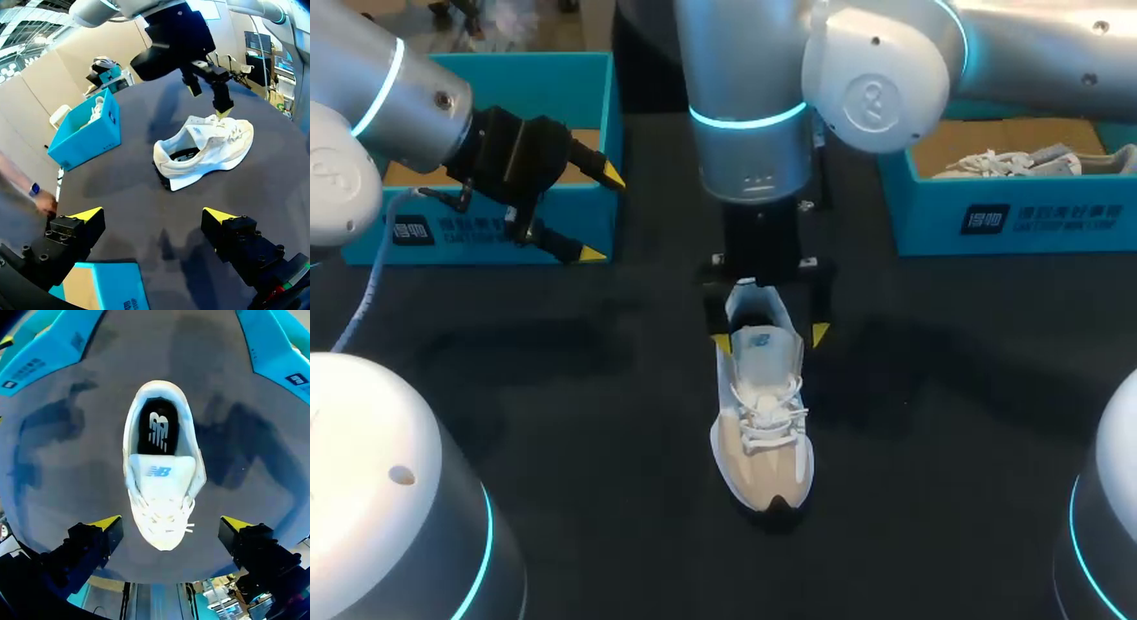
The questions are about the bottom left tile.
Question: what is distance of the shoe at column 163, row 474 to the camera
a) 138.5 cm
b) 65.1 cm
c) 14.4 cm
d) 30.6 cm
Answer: c) 14.4 cm

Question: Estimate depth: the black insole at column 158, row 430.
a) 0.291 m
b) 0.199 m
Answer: b) 0.199 m

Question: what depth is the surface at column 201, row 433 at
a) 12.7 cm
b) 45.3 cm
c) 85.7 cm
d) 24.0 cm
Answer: d) 24.0 cm

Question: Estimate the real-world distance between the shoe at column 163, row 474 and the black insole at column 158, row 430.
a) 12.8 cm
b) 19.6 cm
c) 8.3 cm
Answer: c) 8.3 cm

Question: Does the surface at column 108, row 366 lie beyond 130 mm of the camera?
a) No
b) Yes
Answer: b) Yes

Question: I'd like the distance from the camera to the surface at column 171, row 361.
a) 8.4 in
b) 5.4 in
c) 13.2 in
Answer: a) 8.4 in

